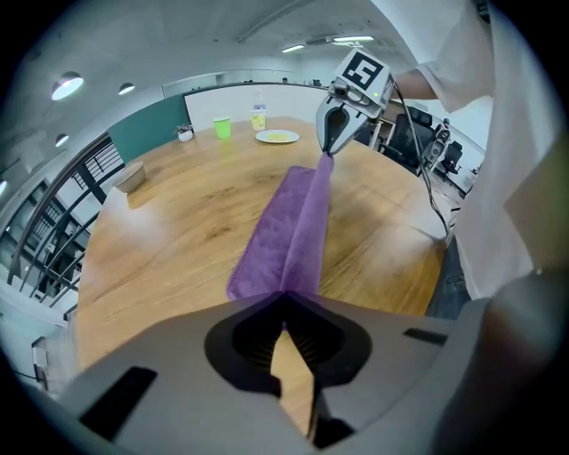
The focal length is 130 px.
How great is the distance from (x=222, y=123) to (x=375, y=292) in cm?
62.8

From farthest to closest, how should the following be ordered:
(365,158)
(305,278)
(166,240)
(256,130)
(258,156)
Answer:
(256,130)
(365,158)
(258,156)
(166,240)
(305,278)

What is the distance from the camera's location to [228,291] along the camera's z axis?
0.446 ft

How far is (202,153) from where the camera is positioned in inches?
14.32

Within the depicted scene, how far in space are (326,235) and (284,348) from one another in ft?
0.490

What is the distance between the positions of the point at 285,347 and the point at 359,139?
157.5 cm

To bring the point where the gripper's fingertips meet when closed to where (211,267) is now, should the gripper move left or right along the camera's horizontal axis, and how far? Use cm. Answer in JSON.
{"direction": "left", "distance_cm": 9.8}

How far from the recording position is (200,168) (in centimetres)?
30.1

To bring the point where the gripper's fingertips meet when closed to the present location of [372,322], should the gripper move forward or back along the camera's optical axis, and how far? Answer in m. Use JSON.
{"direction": "back", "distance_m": 0.061}

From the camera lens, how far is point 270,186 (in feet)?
0.832

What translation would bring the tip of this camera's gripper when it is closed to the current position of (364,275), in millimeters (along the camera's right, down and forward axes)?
(98, 9, 42)

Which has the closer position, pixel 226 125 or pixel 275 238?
pixel 275 238

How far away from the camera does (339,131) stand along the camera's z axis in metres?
0.213

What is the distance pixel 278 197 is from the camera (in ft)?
0.763

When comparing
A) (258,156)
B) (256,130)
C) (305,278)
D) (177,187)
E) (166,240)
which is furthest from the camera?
(256,130)

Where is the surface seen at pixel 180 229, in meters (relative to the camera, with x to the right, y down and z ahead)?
(-0.165, 0.005, 0.185)

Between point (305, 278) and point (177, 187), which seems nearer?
point (305, 278)

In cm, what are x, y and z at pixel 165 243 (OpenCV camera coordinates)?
(-18.2, 2.7, 16.7)

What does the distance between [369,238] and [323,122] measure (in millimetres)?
236

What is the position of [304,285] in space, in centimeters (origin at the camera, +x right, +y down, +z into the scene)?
(2.1, 5.9, 12.7)

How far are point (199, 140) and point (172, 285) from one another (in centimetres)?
57.7

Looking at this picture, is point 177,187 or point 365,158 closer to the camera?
point 177,187

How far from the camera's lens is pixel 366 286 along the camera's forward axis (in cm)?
14.3

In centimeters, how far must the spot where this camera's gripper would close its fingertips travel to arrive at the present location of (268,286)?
4.3

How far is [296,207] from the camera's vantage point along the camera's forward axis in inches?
8.59

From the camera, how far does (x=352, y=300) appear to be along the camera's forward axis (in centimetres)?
13.3

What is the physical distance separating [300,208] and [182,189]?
256 millimetres
